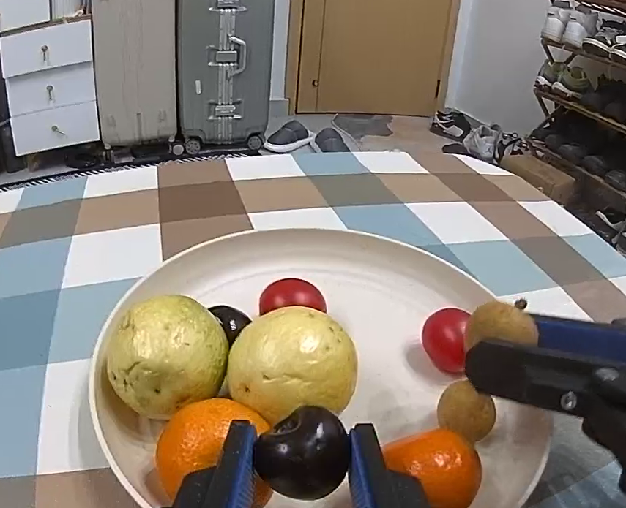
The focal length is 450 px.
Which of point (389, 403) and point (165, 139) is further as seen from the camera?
point (165, 139)

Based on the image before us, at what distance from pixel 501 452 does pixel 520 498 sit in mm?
34

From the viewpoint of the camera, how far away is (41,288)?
0.251 meters

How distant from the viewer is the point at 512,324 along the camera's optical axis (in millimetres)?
138

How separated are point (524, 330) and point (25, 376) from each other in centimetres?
22.9

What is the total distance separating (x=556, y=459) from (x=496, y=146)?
2.454m

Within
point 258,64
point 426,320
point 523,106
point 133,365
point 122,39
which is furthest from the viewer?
point 523,106

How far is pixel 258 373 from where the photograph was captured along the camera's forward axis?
0.520 feet

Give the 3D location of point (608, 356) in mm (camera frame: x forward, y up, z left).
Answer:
(134, -33, -108)

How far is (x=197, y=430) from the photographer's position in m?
0.140

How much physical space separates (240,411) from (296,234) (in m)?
0.139

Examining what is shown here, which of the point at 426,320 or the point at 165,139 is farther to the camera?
the point at 165,139

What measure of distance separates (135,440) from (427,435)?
4.69 inches

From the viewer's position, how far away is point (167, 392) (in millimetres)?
160

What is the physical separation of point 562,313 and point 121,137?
202.0 cm

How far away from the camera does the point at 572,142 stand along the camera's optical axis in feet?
5.866

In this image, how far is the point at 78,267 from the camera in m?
0.271

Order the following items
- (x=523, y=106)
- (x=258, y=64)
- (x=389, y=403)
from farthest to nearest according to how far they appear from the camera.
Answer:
1. (x=523, y=106)
2. (x=258, y=64)
3. (x=389, y=403)

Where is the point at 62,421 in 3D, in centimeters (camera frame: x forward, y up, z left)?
(17.4, -7.4, 11.6)

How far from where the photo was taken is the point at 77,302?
243 mm

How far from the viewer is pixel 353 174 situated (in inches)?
16.56

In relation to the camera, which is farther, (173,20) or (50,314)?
(173,20)

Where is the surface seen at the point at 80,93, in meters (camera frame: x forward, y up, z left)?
(1.725, 0.748, 1.016)
